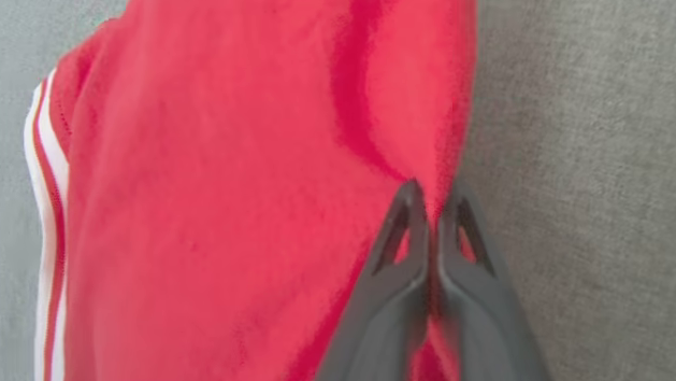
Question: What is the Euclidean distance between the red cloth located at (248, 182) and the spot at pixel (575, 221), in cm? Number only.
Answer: 8.5

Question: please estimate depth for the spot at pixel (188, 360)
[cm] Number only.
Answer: 15.2

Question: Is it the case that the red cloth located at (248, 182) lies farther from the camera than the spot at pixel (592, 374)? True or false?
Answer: true

